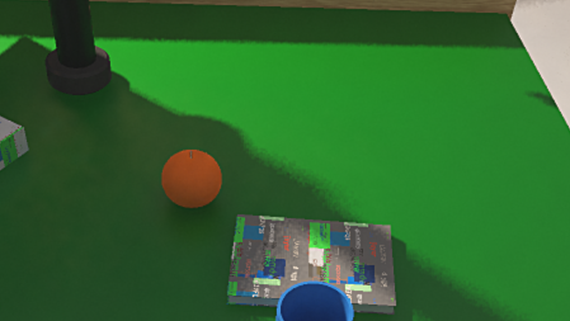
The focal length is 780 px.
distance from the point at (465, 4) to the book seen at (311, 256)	68.6 cm
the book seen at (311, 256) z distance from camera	89.4 cm
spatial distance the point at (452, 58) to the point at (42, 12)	66.2 cm
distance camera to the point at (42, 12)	128.9 cm
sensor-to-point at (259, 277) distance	86.6 cm
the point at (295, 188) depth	100.6 cm
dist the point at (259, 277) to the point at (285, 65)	45.2 cm
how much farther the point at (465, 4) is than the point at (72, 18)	31.3 cm
